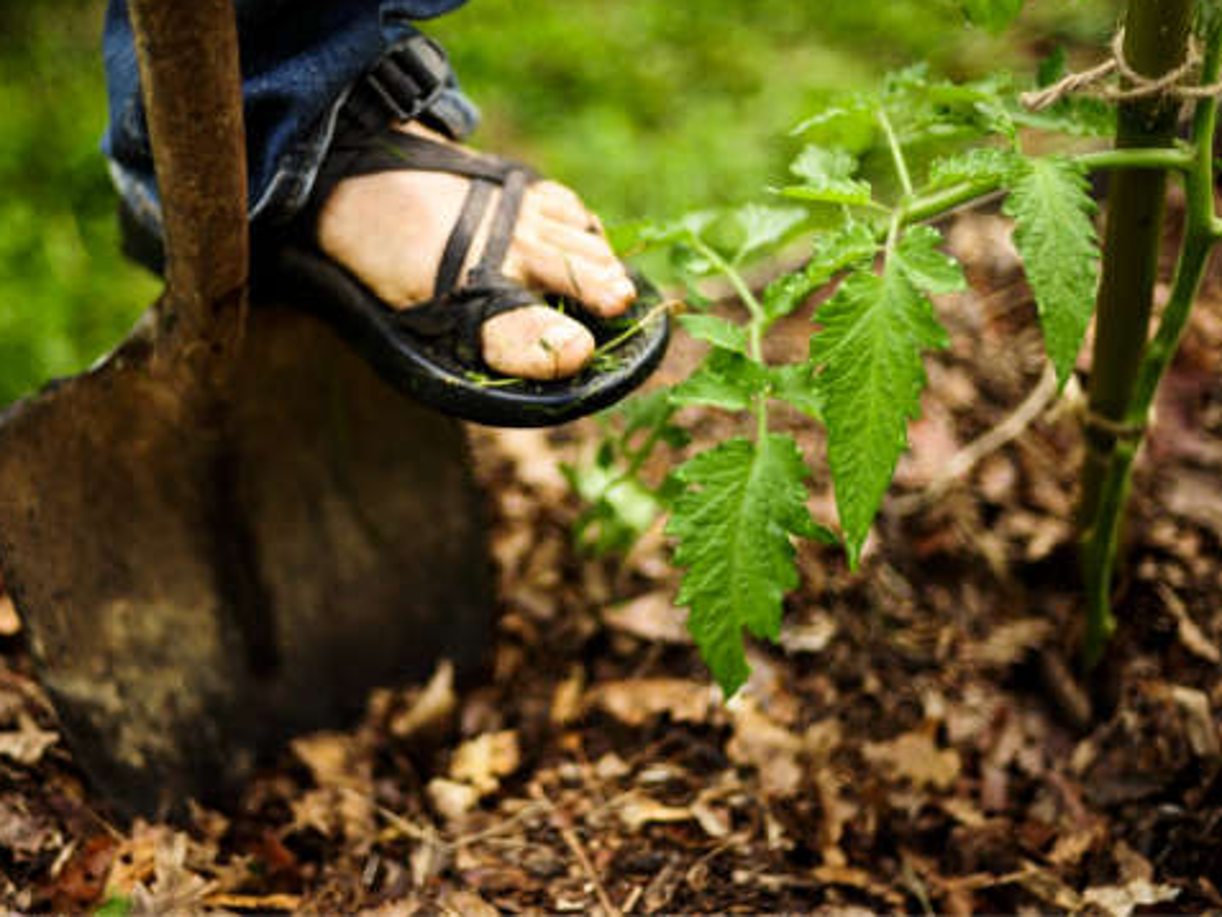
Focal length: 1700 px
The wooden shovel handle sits 66.3 cm from the camera.
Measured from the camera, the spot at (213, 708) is 86.5 cm away.
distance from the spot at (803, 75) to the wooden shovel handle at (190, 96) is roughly 88.3 cm
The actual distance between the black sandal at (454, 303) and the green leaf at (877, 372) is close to 20.0 cm.
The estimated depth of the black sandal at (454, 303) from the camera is 75.8 cm.
